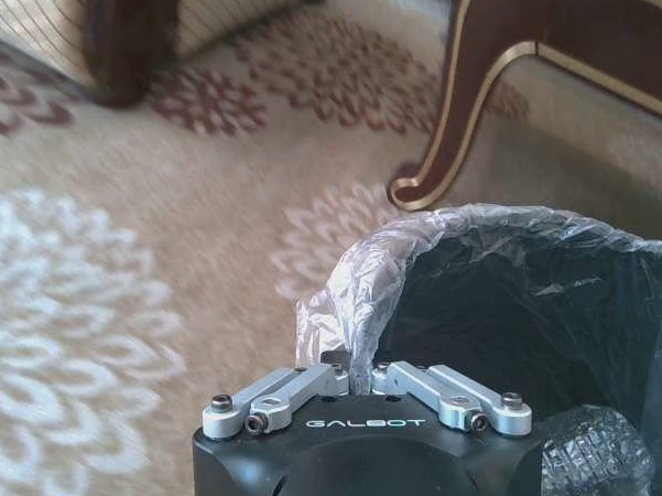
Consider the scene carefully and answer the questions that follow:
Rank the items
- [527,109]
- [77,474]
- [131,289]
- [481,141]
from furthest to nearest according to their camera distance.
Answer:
1. [527,109]
2. [481,141]
3. [131,289]
4. [77,474]

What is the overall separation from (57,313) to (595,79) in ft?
2.27

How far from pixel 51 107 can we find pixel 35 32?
0.12 meters

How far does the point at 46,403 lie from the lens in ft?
1.31

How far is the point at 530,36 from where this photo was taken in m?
0.54

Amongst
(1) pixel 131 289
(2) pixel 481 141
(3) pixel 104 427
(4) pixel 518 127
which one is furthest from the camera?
(4) pixel 518 127

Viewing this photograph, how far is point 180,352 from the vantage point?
474mm

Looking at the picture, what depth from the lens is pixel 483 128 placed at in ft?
3.59

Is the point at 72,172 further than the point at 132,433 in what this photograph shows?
Yes

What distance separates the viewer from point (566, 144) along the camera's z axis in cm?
118.6

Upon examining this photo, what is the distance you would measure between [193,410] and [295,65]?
0.82 meters

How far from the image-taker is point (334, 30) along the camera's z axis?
121.5cm

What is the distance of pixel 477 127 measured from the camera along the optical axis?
64.3cm

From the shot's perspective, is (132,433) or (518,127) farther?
(518,127)

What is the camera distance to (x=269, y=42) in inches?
41.18

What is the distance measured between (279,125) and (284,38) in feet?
1.27

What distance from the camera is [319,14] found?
1258mm

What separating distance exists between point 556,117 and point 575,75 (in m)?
0.85

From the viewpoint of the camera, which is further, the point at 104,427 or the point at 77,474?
the point at 104,427

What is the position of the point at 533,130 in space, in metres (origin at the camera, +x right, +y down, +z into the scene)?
(0.550, -0.318, 1.181)

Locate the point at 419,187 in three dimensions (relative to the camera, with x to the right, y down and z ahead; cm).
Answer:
(14.8, -10.1, 73.4)

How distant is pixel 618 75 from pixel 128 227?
0.64 m

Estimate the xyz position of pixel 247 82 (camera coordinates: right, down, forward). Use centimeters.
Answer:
(-17.1, -33.9, 89.4)
